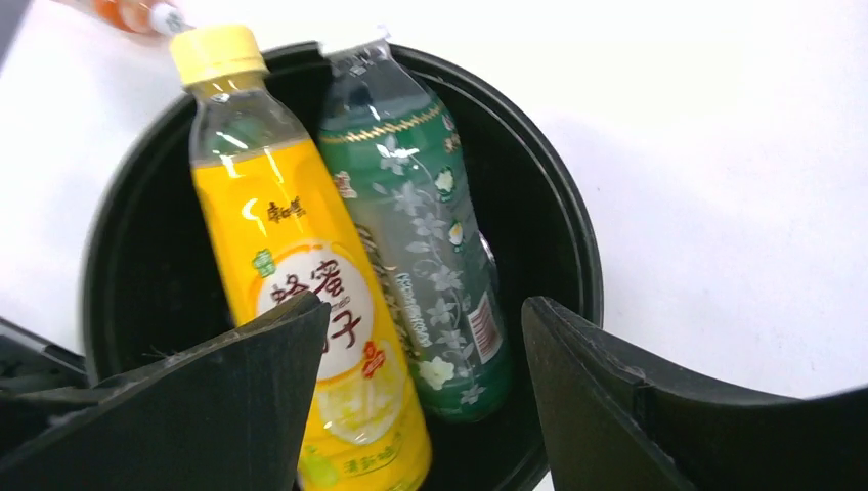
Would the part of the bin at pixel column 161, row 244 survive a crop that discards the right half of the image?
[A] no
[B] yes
B

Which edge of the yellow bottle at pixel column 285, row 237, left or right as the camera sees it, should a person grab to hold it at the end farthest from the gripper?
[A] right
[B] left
B

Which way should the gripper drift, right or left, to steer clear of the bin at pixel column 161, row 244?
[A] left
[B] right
B

